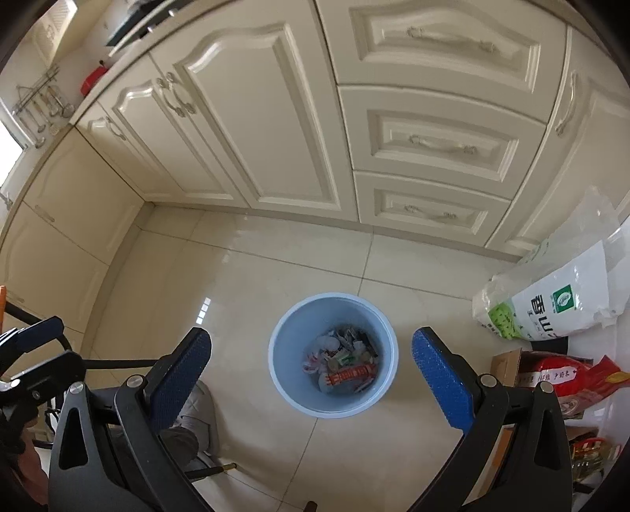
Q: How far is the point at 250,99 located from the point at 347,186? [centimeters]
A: 31.9
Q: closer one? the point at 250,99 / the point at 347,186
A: point at 250,99
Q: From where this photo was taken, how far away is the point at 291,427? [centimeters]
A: 57.4
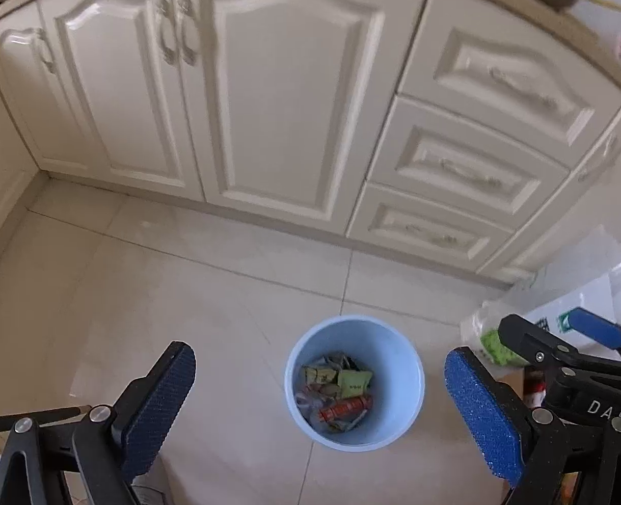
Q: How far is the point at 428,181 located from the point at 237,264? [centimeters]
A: 53.4
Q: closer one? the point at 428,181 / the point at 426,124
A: point at 426,124
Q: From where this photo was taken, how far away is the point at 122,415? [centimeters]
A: 6.6
